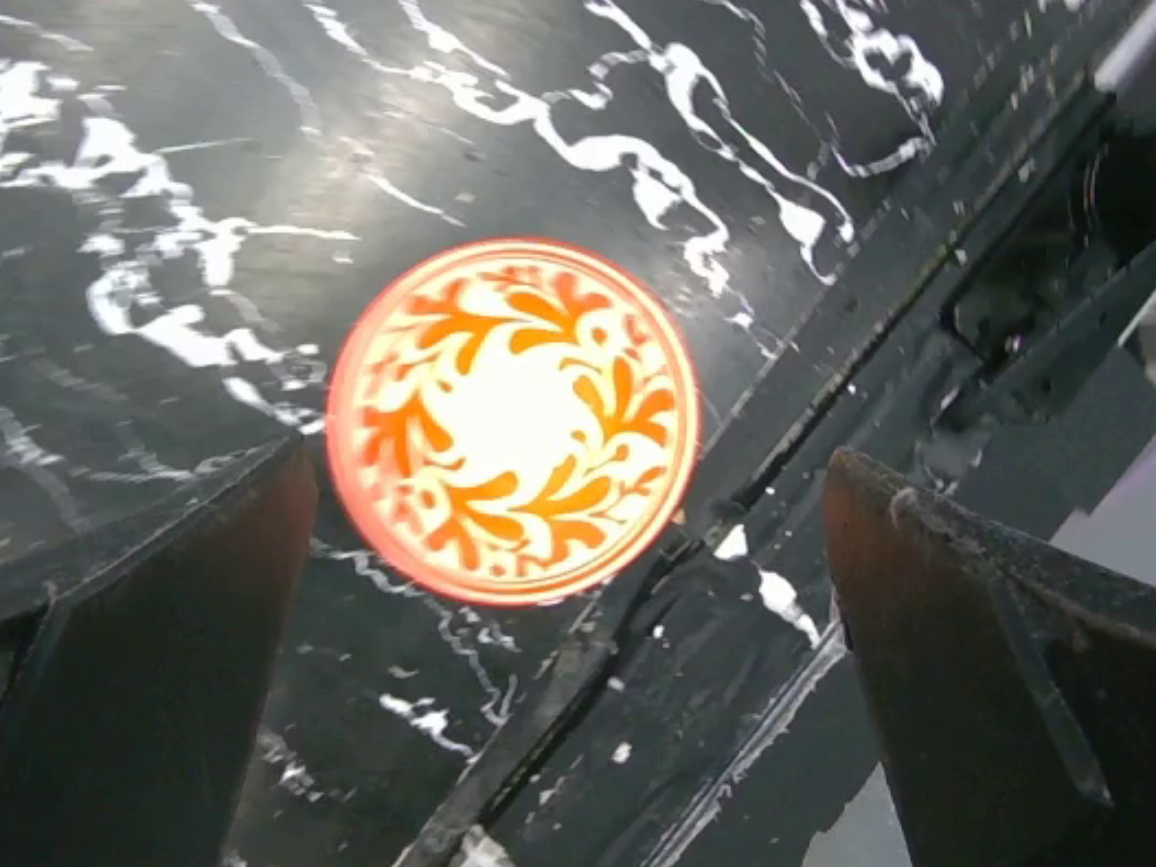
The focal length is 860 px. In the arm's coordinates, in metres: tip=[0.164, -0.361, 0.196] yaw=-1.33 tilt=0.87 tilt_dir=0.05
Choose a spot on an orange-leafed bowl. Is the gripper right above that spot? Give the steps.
Orange-leafed bowl: at (514, 422)
Where the gripper would land: (477, 395)
Error right in the image ≈ 0.013 m
Error up in the image ≈ -0.010 m
Image right, in the arm's axes = (cos(yaw), sin(yaw)) = (cos(-1.33), sin(-1.33)) = (0.238, -0.971)
Image up, in the arm's axes = (-sin(yaw), cos(yaw)) = (0.971, 0.238)
Move = error right × image right + error up × image up = 0.013 × (0.238, -0.971) + (-0.010) × (0.971, 0.238) = (-0.007, -0.015) m
Target = tip + move = (0.164, -0.361) + (-0.007, -0.015) = (0.157, -0.376) m
Distance to move = √((-0.007)² + (-0.015)²) = 0.017 m
Lined up (within 0.02 m)? 0.017 < 0.02, so yes
